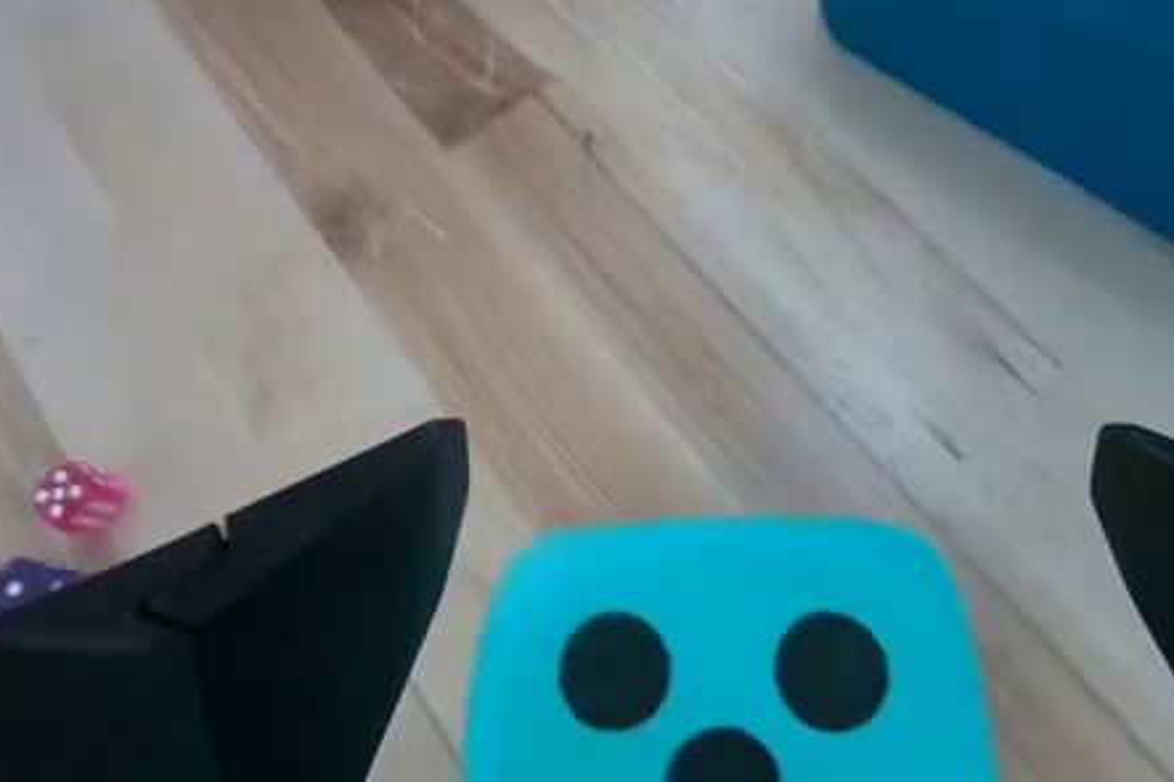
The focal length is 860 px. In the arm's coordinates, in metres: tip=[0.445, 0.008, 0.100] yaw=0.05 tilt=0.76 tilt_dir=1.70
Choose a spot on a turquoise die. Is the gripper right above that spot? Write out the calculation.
Turquoise die: at (724, 650)
Spot straight below the gripper: (784, 499)
Offset right in the image: about -0.010 m
Offset up in the image: about -0.023 m
Image right, in the arm's axes = (cos(yaw), sin(yaw)) = (cos(0.05), sin(0.05)) = (0.999, 0.050)
Image up, in the arm's axes = (-sin(yaw), cos(yaw)) = (-0.050, 0.999)
Move = offset right * image right + offset up * image up = -0.010 * (0.999, 0.050) + (-0.023) * (-0.050, 0.999) = (-0.009, -0.023) m
Goal = tip + move = (0.445, 0.008) + (-0.009, -0.023) = (0.436, -0.015) m
Distance to move = sqrt((-0.009)^2 + (-0.023)^2) = 0.025 m
Lined up (within 0.02 m)? 0.025 >= 0.02, so no
